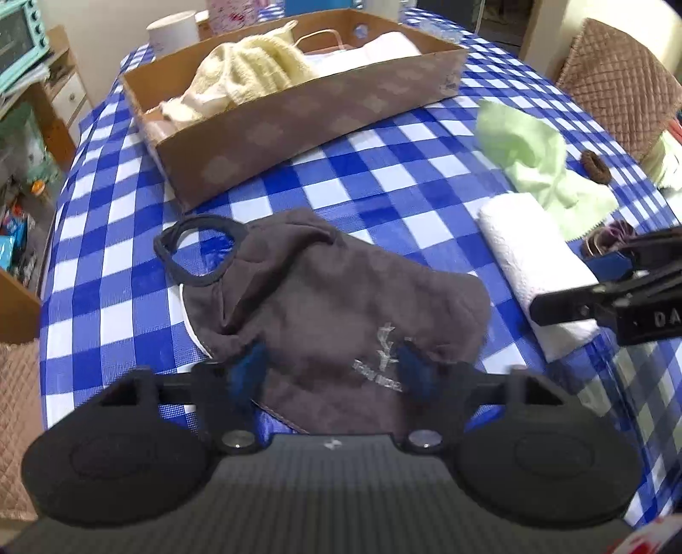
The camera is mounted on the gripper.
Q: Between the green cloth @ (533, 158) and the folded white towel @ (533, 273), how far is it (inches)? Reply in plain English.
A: In the real scene, the folded white towel @ (533, 273) and the green cloth @ (533, 158) are separated by 4.7 in, point to point.
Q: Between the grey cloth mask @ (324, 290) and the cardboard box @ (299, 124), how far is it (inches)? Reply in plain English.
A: In the real scene, the cardboard box @ (299, 124) and the grey cloth mask @ (324, 290) are separated by 5.3 in, point to point.
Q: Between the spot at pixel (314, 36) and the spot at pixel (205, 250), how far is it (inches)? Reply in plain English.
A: In the real scene, the spot at pixel (205, 250) and the spot at pixel (314, 36) are separated by 14.5 in, point to point.
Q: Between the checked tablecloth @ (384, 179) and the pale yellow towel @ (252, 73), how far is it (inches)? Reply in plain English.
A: In the real scene, the pale yellow towel @ (252, 73) and the checked tablecloth @ (384, 179) are separated by 5.5 in, point to point.
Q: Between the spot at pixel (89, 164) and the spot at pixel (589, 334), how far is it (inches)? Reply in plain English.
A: In the real scene, the spot at pixel (589, 334) and the spot at pixel (89, 164) are separated by 18.2 in, point to point.
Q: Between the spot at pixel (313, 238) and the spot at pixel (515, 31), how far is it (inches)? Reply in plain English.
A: In the real scene, the spot at pixel (515, 31) and the spot at pixel (313, 238) are separated by 155.3 in, point to point.
